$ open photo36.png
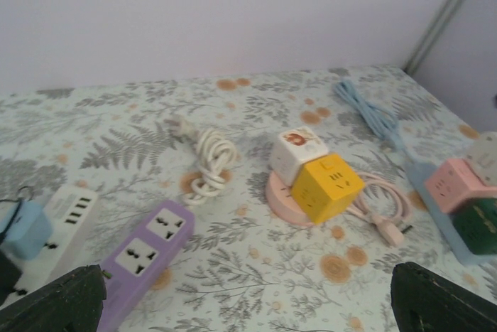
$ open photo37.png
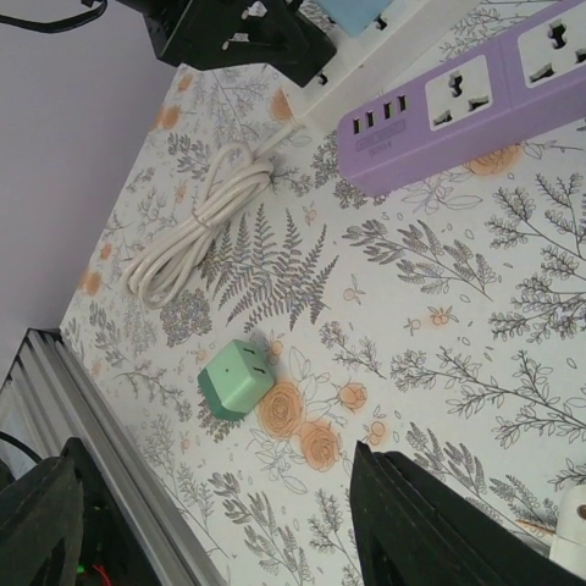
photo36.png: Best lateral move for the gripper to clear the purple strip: right.
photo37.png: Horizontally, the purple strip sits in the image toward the right.
